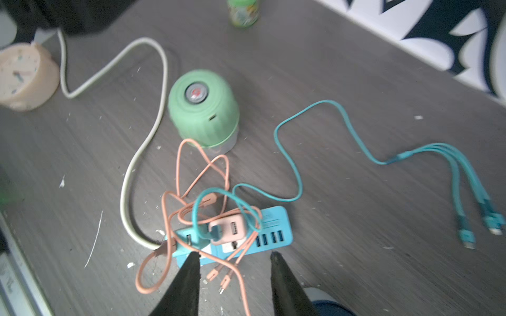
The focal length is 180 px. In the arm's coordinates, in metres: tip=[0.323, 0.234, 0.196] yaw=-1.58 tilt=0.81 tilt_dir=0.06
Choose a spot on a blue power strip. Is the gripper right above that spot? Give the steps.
Blue power strip: pixel (275, 237)
Spot straight below the gripper: (253, 241)
Offset right in the image ≈ 0.029 m
Offset up in the image ≈ 0.004 m
Image right, in the arm's axes = (cos(yaw), sin(yaw)) = (cos(-1.58), sin(-1.58)) = (-0.009, -1.000)
Image up, in the arm's axes = (-sin(yaw), cos(yaw)) = (1.000, -0.009)
Move = offset right × image right + offset up × image up = 0.029 × (-0.009, -1.000) + 0.004 × (1.000, -0.009) = (0.004, -0.029) m
Target = tip + move = (0.323, 0.234) + (0.004, -0.029) = (0.327, 0.205) m
Distance to move = √(0.004² + (-0.029)²) = 0.029 m
Lined up (within 0.02 m)? 0.029 ≥ 0.02, so no
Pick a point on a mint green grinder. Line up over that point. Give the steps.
Mint green grinder: pixel (203, 103)
Spot straight below the gripper: (253, 241)
Offset right in the image ≈ -0.053 m
Offset up in the image ≈ 0.141 m
Image right, in the arm's axes = (cos(yaw), sin(yaw)) = (cos(-1.58), sin(-1.58)) = (-0.009, -1.000)
Image up, in the arm's axes = (-sin(yaw), cos(yaw)) = (1.000, -0.009)
Move = offset right × image right + offset up × image up = -0.053 × (-0.009, -1.000) + 0.141 × (1.000, -0.009) = (0.141, 0.052) m
Target = tip + move = (0.323, 0.234) + (0.141, 0.052) = (0.464, 0.286) m
Distance to move = √(0.141² + 0.052²) = 0.150 m
Already lined up (within 0.02 m)? 0.150 ≥ 0.02, so no
